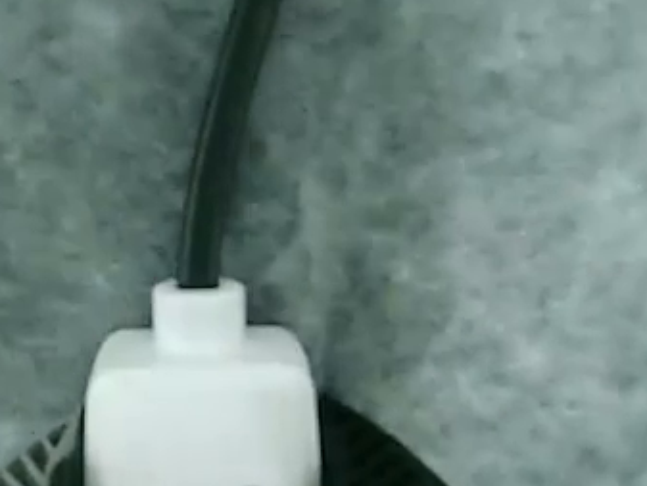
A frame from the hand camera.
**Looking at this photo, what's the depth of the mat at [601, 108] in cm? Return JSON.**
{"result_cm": 10.9}

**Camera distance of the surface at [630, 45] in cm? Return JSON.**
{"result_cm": 10.6}

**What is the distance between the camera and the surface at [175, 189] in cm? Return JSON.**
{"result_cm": 10.7}

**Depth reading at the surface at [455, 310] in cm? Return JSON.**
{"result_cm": 11.8}

